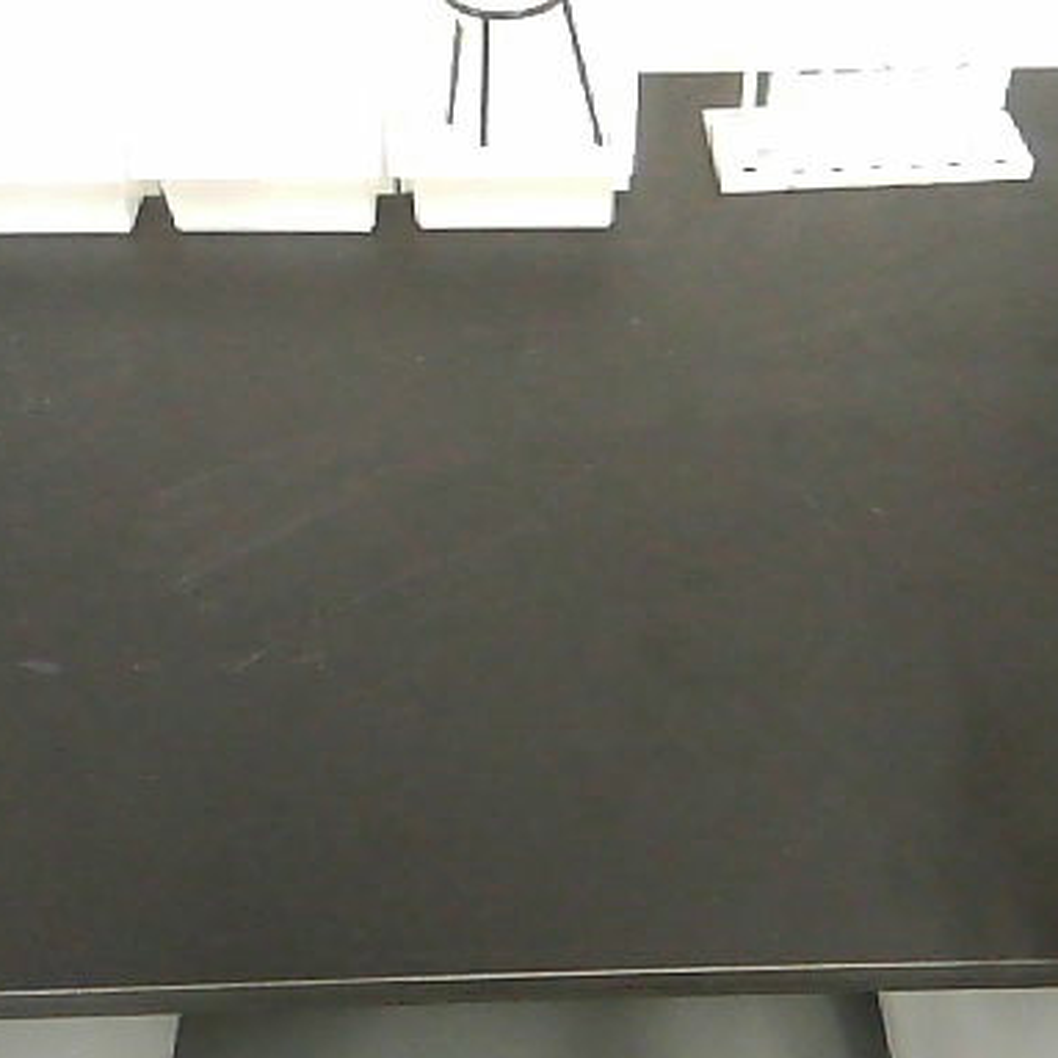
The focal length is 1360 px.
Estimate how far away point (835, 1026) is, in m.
1.357
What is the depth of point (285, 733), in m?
0.642
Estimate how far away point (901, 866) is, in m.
0.598
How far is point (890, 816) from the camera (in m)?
0.612
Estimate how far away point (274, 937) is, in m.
0.574
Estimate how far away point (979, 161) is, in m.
0.948
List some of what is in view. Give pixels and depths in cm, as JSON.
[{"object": "black wire tripod stand", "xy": [581, 62], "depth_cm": 102.4}, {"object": "white test tube rack", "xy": [824, 125], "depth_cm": 94.0}]
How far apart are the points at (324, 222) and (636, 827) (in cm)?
50.6
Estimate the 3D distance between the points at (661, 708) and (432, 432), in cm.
23.5
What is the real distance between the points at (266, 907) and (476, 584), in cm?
20.5
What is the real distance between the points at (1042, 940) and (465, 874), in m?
0.249
